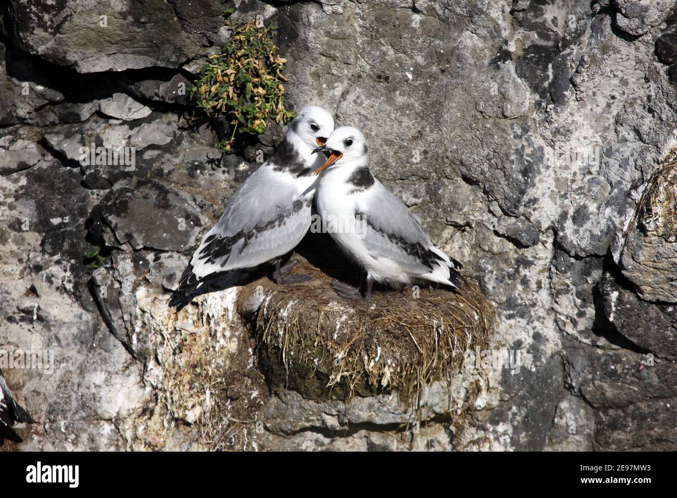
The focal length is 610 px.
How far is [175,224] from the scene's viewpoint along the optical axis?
513 centimetres

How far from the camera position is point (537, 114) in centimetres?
483

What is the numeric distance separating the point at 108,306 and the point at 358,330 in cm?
211

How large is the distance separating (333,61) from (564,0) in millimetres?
1846

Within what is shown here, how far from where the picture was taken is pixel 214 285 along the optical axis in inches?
201

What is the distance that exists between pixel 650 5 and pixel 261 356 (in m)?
3.85

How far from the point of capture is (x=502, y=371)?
508cm

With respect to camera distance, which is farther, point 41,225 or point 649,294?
point 41,225

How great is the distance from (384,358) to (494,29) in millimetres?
2702

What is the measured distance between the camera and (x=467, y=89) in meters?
4.96

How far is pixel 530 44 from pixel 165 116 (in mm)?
3156

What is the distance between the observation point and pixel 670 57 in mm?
4301

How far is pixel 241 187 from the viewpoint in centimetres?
513

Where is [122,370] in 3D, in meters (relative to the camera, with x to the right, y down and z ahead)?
(-1.80, 1.01, 5.11)

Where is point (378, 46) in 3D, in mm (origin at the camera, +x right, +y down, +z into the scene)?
(331, -1663, 5031)

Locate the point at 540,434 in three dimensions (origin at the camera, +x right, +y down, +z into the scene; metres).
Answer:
(1.70, 1.56, 5.15)

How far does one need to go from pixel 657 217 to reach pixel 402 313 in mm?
1934

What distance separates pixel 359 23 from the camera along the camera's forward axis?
5008 mm

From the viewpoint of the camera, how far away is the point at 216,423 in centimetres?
504
